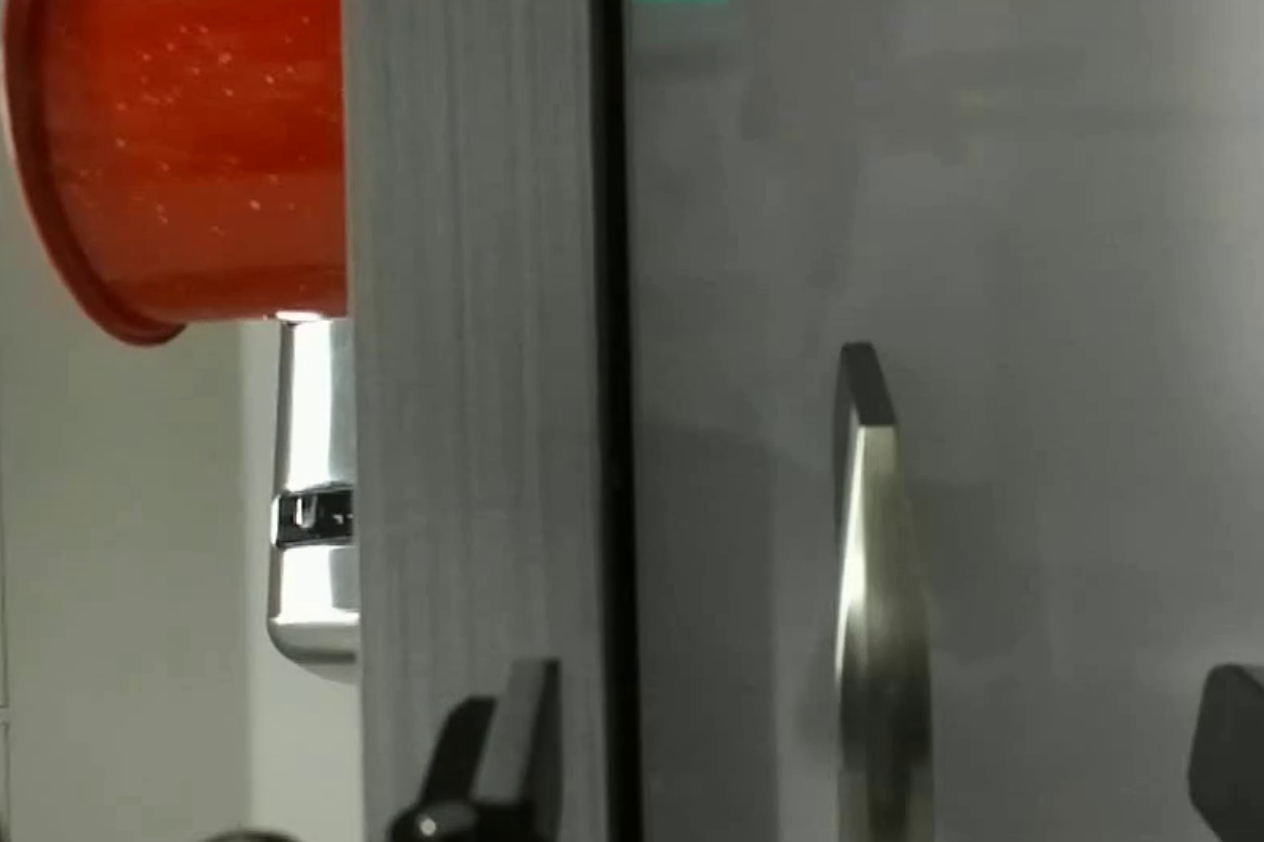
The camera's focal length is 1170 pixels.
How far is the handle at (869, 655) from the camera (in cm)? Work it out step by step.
Actual size ≈ 1.4 cm
Edges: (836, 657), (929, 654)
Apparent size = sqrt((929 - 836)^2 + (657 - 654)^2) = 93 px
Depth = focal length * actual size / apparent size = 1170 * 1.4 / 93 = 17.6 cm
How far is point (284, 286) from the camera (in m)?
0.25
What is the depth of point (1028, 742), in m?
0.20
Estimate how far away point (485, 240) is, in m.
0.18
